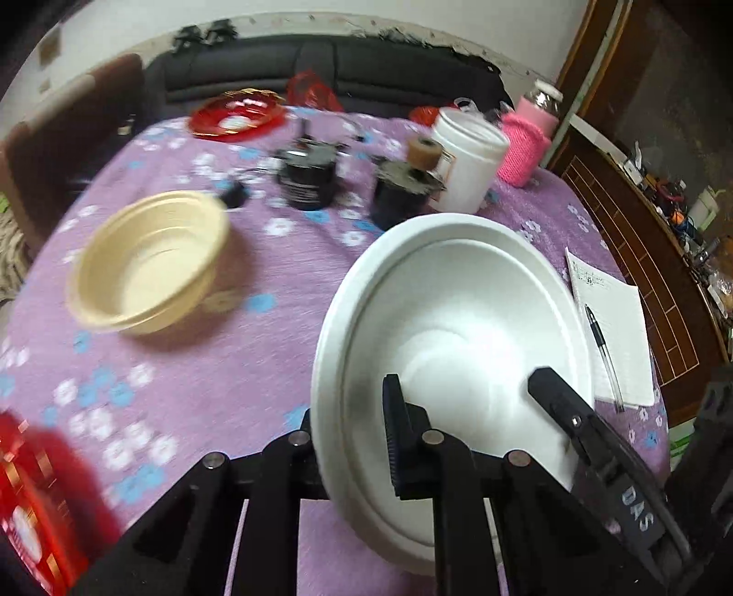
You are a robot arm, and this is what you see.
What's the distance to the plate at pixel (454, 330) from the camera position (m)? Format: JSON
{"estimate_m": 0.155}
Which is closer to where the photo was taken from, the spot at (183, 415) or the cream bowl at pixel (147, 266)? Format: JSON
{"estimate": "spot at (183, 415)"}
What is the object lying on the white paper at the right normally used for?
Writing or drawing
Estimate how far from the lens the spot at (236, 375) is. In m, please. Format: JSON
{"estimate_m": 0.174}
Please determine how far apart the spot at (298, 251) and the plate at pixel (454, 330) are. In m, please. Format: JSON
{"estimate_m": 0.149}
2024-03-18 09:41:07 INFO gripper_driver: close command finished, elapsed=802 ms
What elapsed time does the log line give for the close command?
The log line gives an elapsed time of 802 ms.
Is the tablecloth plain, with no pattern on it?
No, it has a pattern of white and blue flowers.
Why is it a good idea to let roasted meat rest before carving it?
Resting helps the meat hold on to its juices, so less runs out when it is cut.
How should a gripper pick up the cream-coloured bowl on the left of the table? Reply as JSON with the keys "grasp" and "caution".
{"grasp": "pinch the rim with one finger inside and one outside", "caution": "grip gently and keep the bowl level while lifting"}
